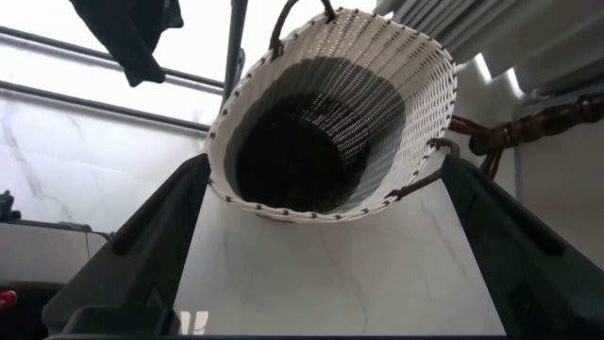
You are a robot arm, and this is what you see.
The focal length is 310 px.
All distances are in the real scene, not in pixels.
the spot at [137, 128] ↔ the spot at [317, 235] distance: 0.586 m
the spot at [436, 131] ↔ the spot at [458, 47] distance: 0.681 m
the spot at [260, 146] ↔ the spot at [553, 196] distance: 1.022 m
depth gap the spot at [137, 128] vs the spot at [436, 131]: 0.249 m
the spot at [553, 196] range from camera: 1.049 m
